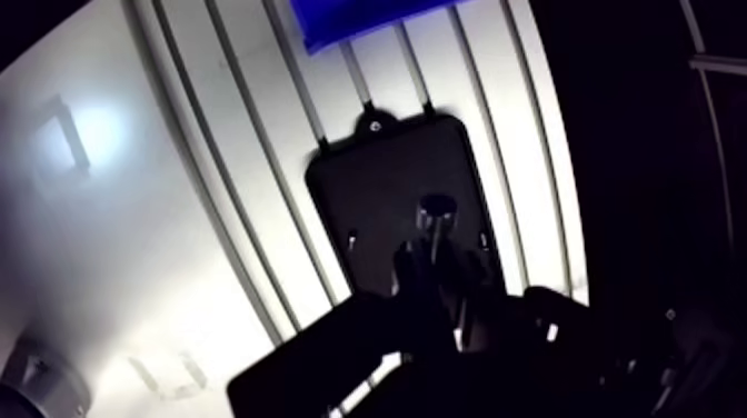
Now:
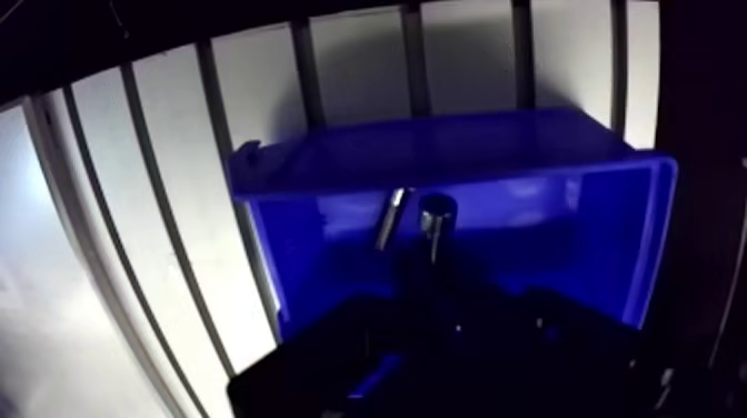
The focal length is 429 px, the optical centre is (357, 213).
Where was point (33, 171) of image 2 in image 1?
[119, 29]
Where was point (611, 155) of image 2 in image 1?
out of view
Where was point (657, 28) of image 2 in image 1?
out of view
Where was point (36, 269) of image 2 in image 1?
[106, 122]
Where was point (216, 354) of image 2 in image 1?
[259, 141]
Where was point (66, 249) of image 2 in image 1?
[139, 84]
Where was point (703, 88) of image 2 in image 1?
out of view
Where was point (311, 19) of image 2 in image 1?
out of view
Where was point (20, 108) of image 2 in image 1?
out of view
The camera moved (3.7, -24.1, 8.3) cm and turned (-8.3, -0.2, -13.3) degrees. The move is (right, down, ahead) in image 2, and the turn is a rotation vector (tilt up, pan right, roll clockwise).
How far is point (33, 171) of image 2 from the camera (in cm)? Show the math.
Same point in image 1: (119, 29)
Lens distortion: too large to triangulate
Estimated depth ~ 21.9 cm
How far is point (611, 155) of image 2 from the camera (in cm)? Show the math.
Same point in image 1: out of view, so can't triangulate
Estimated depth ~ 12.2 cm
